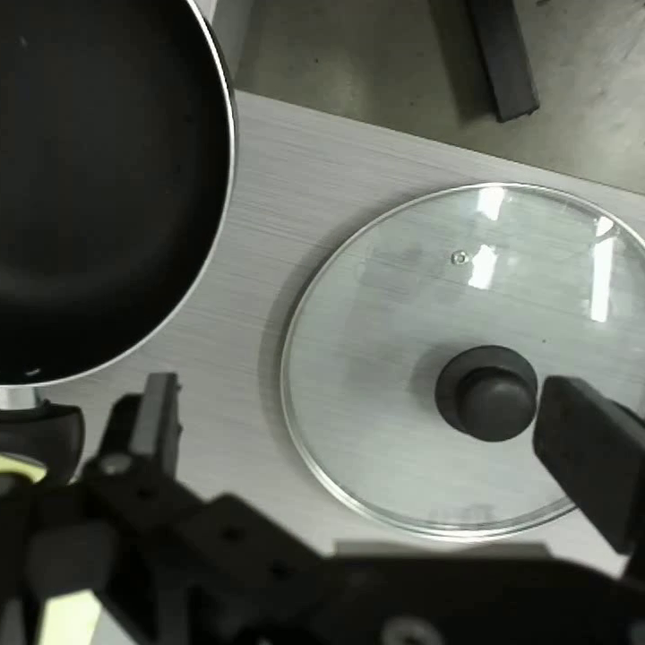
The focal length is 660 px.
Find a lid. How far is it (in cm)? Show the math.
Location: (494, 289)
Edges: (332, 492), (623, 222)
Size in pixels = √((623 − 332)² + (492 − 222)²) = 397 px
Actual size ≈ 25.6 cm
Distance = focal length × actual size / size in pixels = 660 × 25.6 / 397 = 42.6 cm
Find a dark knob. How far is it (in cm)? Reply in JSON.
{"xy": [486, 382], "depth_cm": 38.5}
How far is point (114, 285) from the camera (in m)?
0.425
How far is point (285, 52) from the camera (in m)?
1.280
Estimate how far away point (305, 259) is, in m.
0.425
